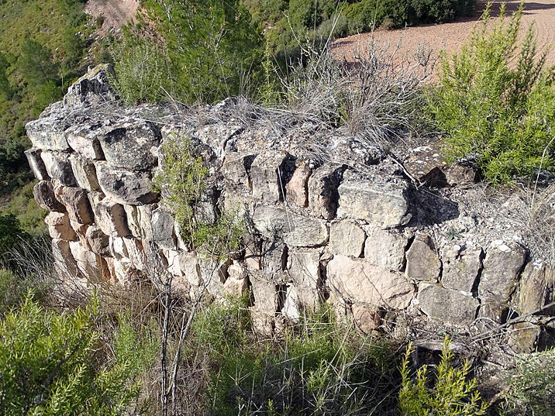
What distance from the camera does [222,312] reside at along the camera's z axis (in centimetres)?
315

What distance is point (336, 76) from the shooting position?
3.62 metres

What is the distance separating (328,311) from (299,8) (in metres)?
11.6

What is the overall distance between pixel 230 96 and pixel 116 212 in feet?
5.85

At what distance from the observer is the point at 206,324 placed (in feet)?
9.80

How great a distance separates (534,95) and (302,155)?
1.64 m

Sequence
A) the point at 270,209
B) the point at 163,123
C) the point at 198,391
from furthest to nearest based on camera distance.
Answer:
the point at 163,123 > the point at 270,209 > the point at 198,391

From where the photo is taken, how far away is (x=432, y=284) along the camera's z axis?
2643 millimetres

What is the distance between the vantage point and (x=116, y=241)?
13.0 ft

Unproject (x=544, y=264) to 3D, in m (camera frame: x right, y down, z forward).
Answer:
(1.62, 0.35, 2.40)

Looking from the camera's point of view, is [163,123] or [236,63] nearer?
[163,123]

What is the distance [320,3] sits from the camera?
13935mm

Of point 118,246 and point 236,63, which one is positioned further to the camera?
point 236,63

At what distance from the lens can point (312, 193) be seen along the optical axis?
2.81m

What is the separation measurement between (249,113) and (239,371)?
2.24 m

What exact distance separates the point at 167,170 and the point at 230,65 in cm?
210

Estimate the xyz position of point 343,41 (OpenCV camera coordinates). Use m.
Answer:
(2.00, -5.03, 11.96)

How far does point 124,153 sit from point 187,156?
657 mm

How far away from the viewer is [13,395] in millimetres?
1546

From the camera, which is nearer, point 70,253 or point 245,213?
point 245,213

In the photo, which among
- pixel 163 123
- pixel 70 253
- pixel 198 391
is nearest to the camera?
pixel 198 391

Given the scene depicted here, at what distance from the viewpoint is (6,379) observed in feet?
5.06

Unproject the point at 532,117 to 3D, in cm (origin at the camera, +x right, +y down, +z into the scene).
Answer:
(168, -60, 262)
